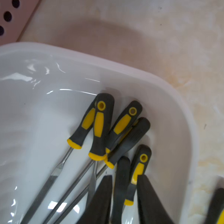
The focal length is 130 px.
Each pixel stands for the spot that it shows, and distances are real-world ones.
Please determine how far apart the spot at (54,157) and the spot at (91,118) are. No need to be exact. 0.06 m
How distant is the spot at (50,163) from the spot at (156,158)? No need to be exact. 0.12 m
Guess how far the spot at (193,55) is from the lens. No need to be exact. 0.15 m
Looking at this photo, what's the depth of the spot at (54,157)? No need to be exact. 0.15 m
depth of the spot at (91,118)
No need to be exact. 0.13 m
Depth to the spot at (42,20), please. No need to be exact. 0.15 m
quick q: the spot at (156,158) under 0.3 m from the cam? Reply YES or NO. YES
